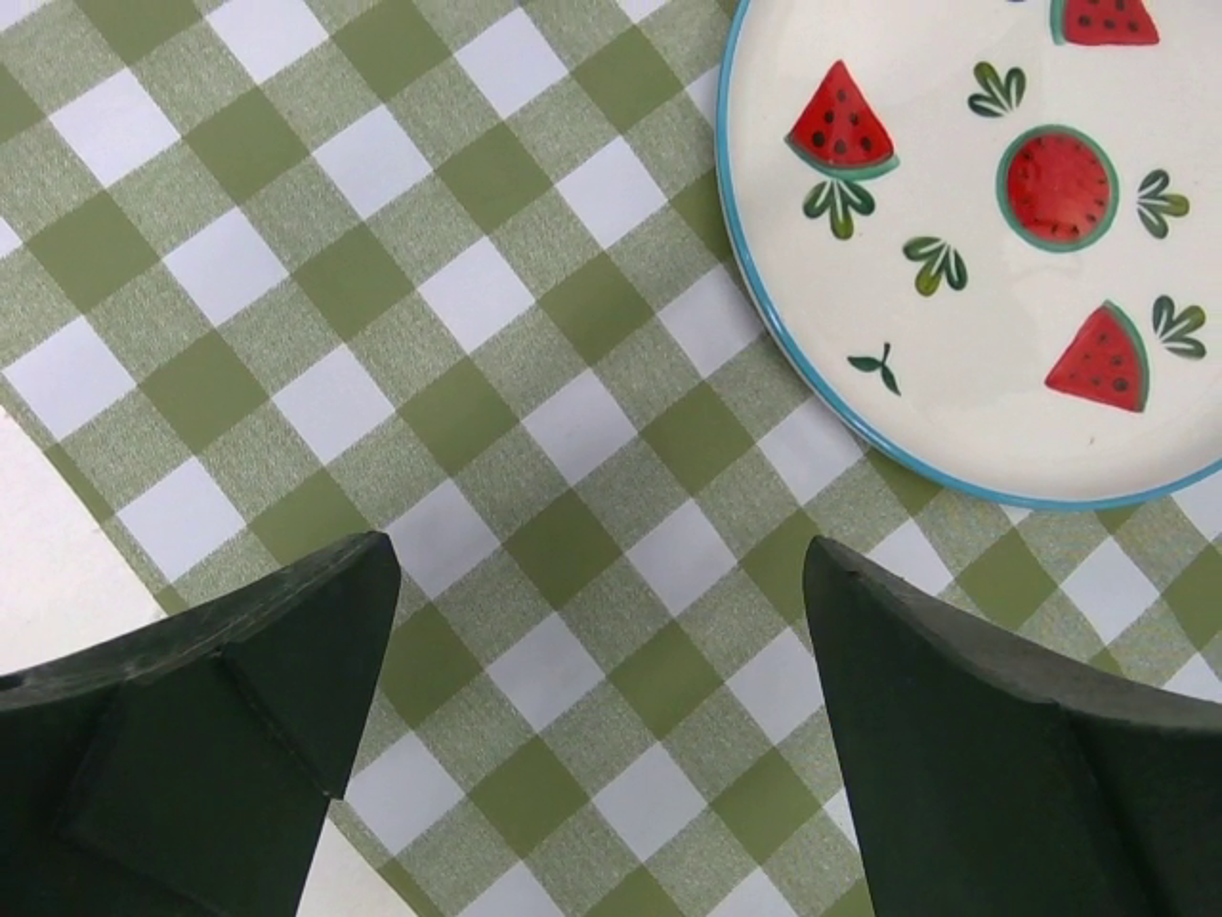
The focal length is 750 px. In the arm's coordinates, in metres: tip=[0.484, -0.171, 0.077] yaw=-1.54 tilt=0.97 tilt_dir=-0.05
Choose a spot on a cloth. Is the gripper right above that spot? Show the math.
Cloth: pixel (354, 266)
Spot straight below the gripper: (578, 539)
Gap right in the image ≈ -0.065 m
Gap up in the image ≈ 0.075 m
Image right, in the arm's axes = (cos(yaw), sin(yaw)) = (cos(-1.54), sin(-1.54)) = (0.031, -1.000)
Image up, in the arm's axes = (-sin(yaw), cos(yaw)) = (1.000, 0.031)
Move = gap right × image right + gap up × image up = -0.065 × (0.031, -1.000) + 0.075 × (1.000, 0.031) = (0.073, 0.067) m
New position = tip + move = (0.484, -0.171) + (0.073, 0.067) = (0.557, -0.104) m
Length of the move = √(0.073² + 0.067²) = 0.099 m
Lined up (within 0.02 m)? 0.099 ≥ 0.02, so no
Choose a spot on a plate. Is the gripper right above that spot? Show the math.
Plate: pixel (969, 186)
Spot straight below the gripper: (578, 539)
Gap right in the image ≈ 0.115 m
Gap up in the image ≈ 0.107 m
Image right, in the arm's axes = (cos(yaw), sin(yaw)) = (cos(-1.54), sin(-1.54)) = (0.031, -1.000)
Image up, in the arm's axes = (-sin(yaw), cos(yaw)) = (1.000, 0.031)
Move = gap right × image right + gap up × image up = 0.115 × (0.031, -1.000) + 0.107 × (1.000, 0.031) = (0.111, -0.112) m
New position = tip + move = (0.484, -0.171) + (0.111, -0.112) = (0.595, -0.283) m
Length of the move = √(0.111² + (-0.112)²) = 0.158 m
Lined up (within 0.02 m)? 0.158 ≥ 0.02, so no
